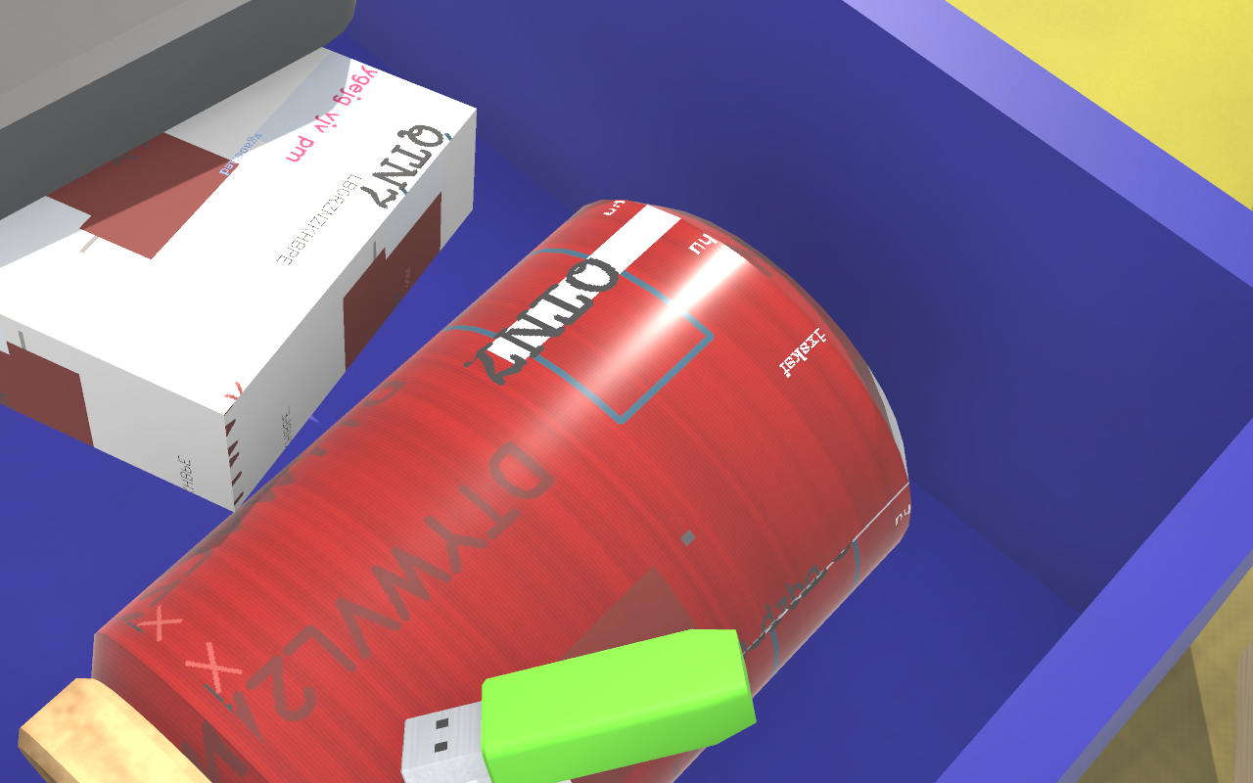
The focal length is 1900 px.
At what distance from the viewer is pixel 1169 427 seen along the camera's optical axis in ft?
1.001

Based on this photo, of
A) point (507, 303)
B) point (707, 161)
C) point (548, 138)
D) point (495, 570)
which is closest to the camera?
point (495, 570)

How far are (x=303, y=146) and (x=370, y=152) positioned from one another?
0.011m

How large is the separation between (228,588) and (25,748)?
0.039m

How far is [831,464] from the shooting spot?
1.003 feet

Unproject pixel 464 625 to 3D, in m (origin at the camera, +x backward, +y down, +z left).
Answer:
(-0.278, 0.034, 0.024)

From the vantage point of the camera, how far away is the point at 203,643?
0.910ft

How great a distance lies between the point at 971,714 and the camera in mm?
359

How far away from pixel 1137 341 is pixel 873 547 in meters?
0.057

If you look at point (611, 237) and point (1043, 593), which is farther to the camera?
point (1043, 593)

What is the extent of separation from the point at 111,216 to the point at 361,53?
0.133m

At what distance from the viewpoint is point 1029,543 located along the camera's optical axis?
0.365 m

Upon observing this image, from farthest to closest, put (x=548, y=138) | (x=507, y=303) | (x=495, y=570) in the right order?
(x=548, y=138), (x=507, y=303), (x=495, y=570)

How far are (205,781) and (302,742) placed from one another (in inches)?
0.60

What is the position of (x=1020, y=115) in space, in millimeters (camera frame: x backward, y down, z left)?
(-281, -41, -58)

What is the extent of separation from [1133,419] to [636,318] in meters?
0.084

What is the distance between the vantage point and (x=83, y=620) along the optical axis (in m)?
0.364

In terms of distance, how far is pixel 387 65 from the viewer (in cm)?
43.0

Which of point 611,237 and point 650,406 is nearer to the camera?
point 650,406

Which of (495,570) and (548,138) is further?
(548,138)

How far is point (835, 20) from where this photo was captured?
29.6 centimetres

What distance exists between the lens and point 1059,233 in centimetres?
29.1

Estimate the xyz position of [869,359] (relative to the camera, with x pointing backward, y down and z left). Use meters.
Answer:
(-0.361, -0.006, -0.046)
